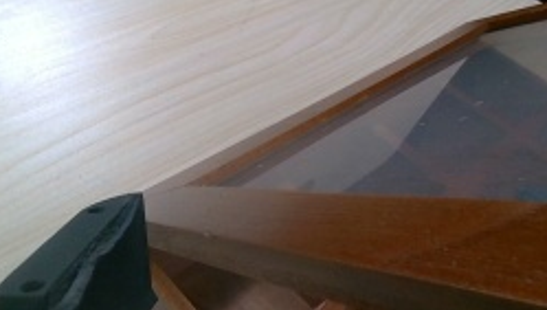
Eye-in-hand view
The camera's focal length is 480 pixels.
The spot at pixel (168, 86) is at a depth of 12.0 in.
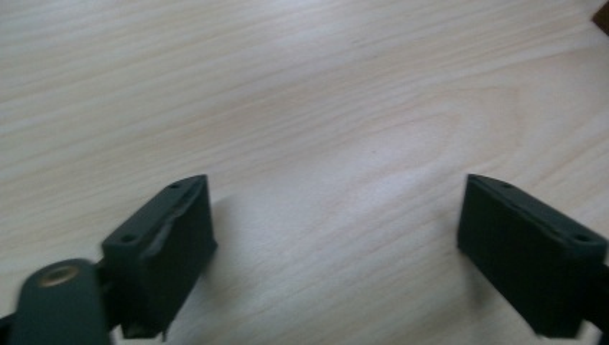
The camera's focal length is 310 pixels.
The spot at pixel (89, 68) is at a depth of 5.1 in.
